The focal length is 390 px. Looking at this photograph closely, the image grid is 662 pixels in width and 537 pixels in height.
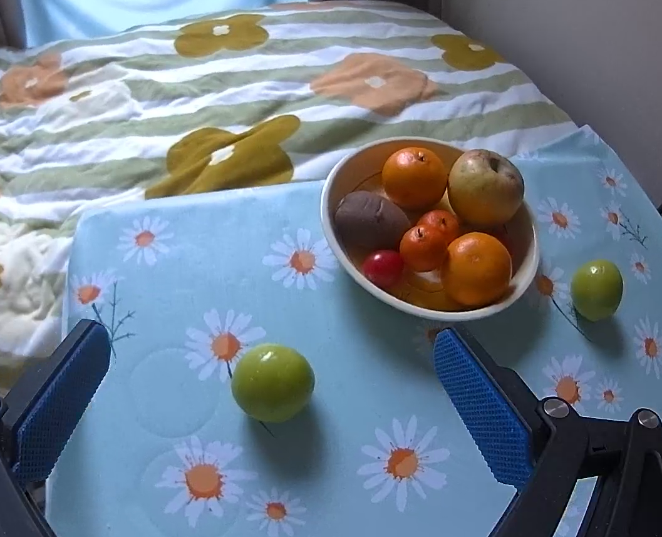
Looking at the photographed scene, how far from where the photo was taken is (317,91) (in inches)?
30.19

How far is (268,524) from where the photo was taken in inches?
8.19

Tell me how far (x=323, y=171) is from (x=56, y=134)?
59.6cm

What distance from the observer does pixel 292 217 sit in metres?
0.345

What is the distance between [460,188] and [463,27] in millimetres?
1255

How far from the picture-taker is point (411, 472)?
23.5 cm

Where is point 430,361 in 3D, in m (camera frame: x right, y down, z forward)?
(0.076, 0.071, 0.281)

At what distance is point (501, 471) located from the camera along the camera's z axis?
0.254 feet

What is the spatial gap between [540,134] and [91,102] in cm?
101.3

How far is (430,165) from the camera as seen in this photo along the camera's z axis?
319 millimetres

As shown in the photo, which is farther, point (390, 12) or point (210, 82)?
point (390, 12)

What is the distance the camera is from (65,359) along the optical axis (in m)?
0.079

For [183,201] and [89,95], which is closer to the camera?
[183,201]

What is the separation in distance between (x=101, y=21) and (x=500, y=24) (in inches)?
56.87

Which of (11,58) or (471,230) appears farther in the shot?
(11,58)

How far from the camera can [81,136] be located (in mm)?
649

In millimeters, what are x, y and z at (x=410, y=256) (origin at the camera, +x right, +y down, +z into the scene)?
(59, -8, 281)

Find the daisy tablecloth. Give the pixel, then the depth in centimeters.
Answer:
(338,519), 21.4 centimeters
